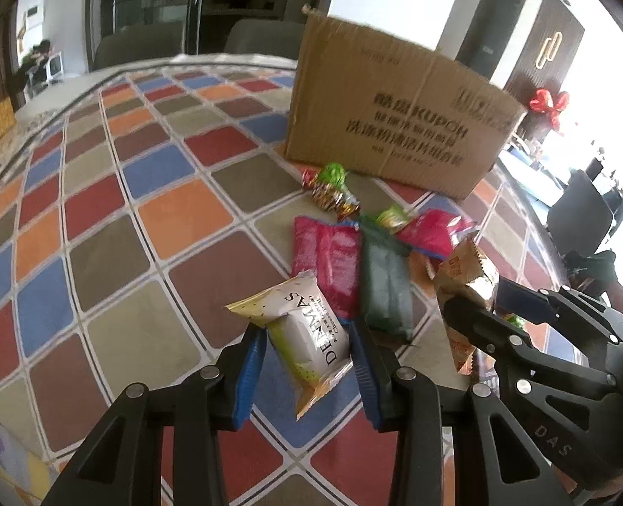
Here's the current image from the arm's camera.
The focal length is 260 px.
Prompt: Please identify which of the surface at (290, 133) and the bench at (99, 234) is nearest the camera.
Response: The bench at (99, 234) sits closer.

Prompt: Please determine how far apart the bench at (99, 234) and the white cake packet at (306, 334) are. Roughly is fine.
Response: Just about 19 cm.

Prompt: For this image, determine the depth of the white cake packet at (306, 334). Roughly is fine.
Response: Roughly 10 cm.

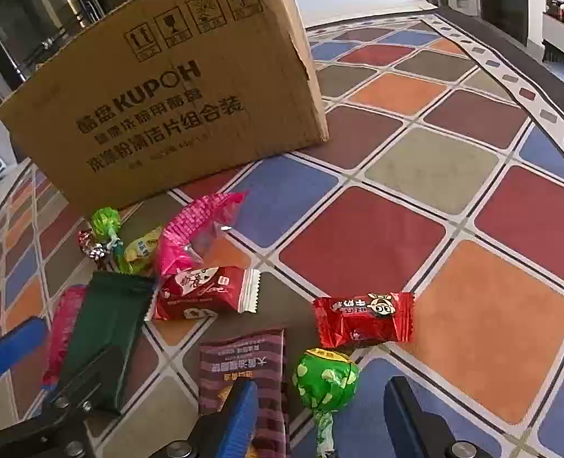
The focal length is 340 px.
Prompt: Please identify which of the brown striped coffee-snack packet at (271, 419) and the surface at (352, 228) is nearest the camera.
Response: The brown striped coffee-snack packet at (271, 419) sits closer.

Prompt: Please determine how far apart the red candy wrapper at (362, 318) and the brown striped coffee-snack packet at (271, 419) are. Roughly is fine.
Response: Just about 5 cm.

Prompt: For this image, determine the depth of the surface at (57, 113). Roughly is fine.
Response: Roughly 20 cm.

